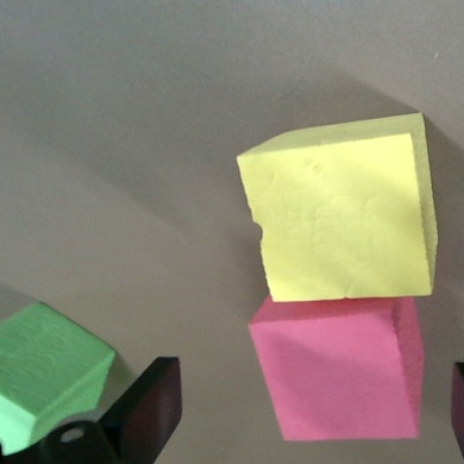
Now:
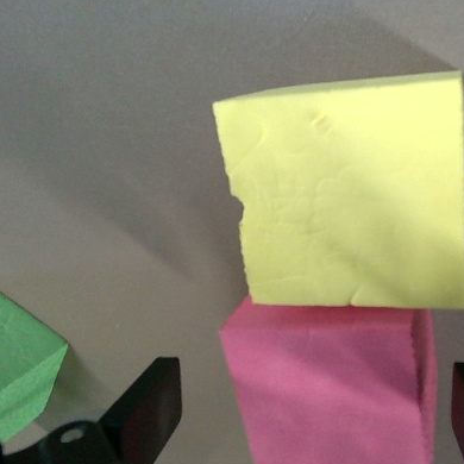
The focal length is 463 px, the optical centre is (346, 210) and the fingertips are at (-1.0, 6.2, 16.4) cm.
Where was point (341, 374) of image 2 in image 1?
[342, 352]
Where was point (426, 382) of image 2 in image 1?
[408, 354]
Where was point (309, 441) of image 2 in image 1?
[322, 407]
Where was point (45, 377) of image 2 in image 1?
[99, 377]
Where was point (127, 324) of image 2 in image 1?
[166, 328]
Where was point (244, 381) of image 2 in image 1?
[269, 362]
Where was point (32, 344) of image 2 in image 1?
[86, 352]
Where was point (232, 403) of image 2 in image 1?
[261, 380]
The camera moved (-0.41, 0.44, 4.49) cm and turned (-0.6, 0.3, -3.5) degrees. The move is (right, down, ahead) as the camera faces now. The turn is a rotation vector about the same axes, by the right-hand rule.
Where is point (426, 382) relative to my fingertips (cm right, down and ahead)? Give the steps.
In image 1: (408, 354)
Lens distortion: small
With the camera's turn undone = (408, 354) rotated by (0.6, -0.3, 3.5) degrees = (397, 352)
Shift in y = 352 - 382 = -30 px
Pixels from centre = 352 - 210 = 142 px
Depth = (focal length · move down - pixels from centre · move ahead) / shift = (463 · 0.44 - 142 · 4.49) / (-30) = (203.72 - 637.58) / (-30) = -433.86 / (-30) = 14.5 cm
Right of the camera = (x - centre x) · depth / focal length = (426 - 346) · 14.5 / 463 = 2.5 cm
Down from the camera = (y - centre y) · depth / focal length = (382 - 210) · 14.5 / 463 = 5.4 cm
From the fingertips = (right, down, depth) - fingertips = (2.5, 5.4, 14.5) - (-1.0, 6.2, 16.4) = (3.5, -0.8, -1.9) cm
Between the fingers? maybe
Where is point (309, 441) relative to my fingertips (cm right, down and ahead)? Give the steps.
In image 1: (322, 407)
Lens distortion: small
With the camera's turn undone = (322, 407) rotated by (0.6, -0.3, 3.5) degrees = (308, 399)
Shift in y = 399 - 441 = -42 px
Pixels from centre = 399 - 210 = 189 px
Depth = (focal length · move down - pixels from centre · move ahead) / shift = (463 · 0.44 - 189 · 4.49) / (-42) = (203.72 - 848.61) / (-42) = -644.89 / (-42) = 15.4 cm
Right of the camera = (x - centre x) · depth / focal length = (309 - 346) · 15.4 / 463 = -1.2 cm
Down from the camera = (y - centre y) · depth / focal length = (441 - 210) · 15.4 / 463 = 7.7 cm
From the fingertips = (right, down, depth) - fingertips = (-1.2, 7.7, 15.4) - (-1.0, 6.2, 16.4) = (-0.2, 1.5, -1.0) cm
Between the fingers? maybe
